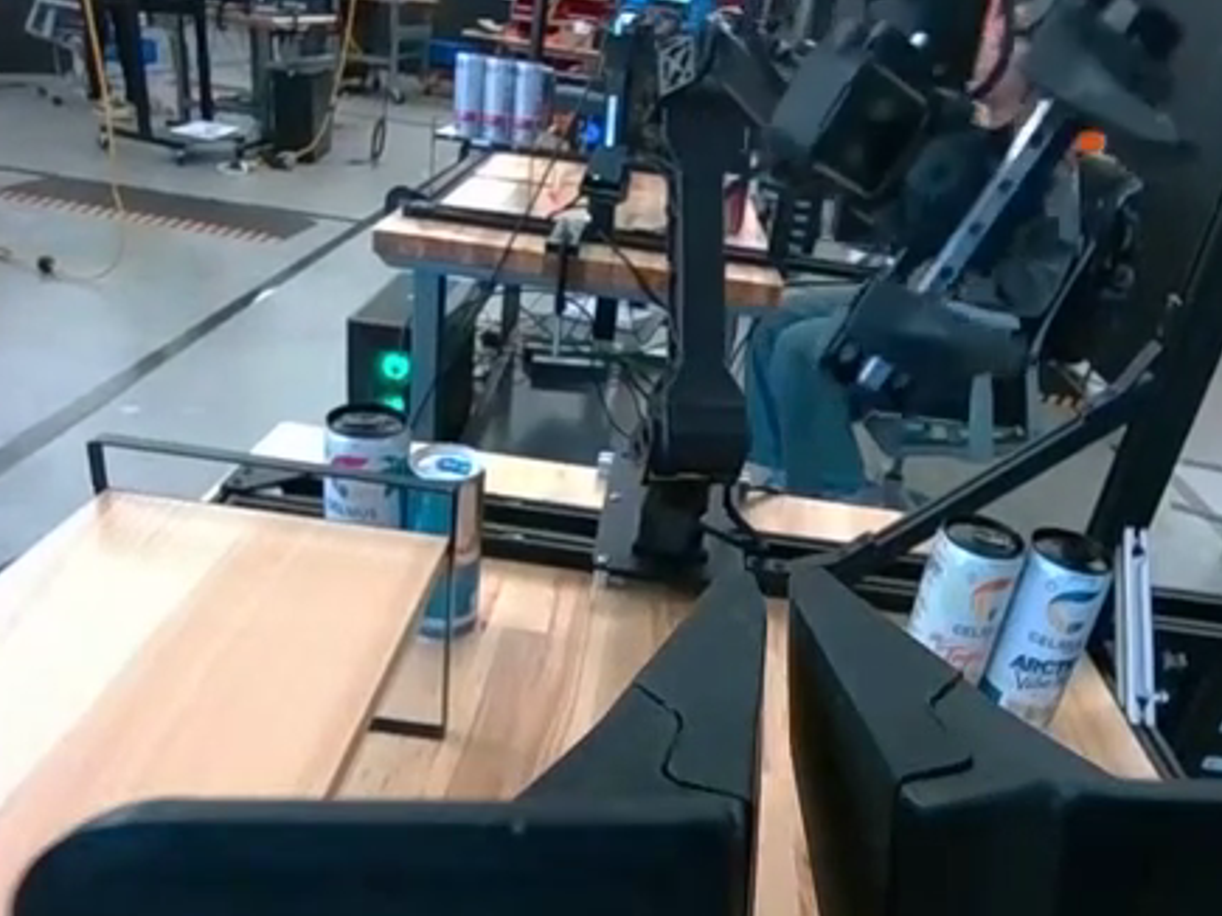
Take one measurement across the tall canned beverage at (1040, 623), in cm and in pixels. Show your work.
True span ≈ 5.5 cm
Edges: (1008, 612), (1085, 640)
Apparent span = √((1085 - 1008)² + (640 - 612)²) = 82 px
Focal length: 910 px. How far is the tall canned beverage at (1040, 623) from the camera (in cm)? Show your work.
Depth = focal length · true span / apparent span = 910 · 5.5 / 82 = 61.0 cm
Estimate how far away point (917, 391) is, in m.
0.388
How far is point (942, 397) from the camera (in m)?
0.386
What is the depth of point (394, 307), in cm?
235.6
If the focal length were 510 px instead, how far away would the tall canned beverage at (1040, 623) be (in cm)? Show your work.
Depth = focal length · true span / apparent span = 510 · 5.5 / 82 = 34.2 cm
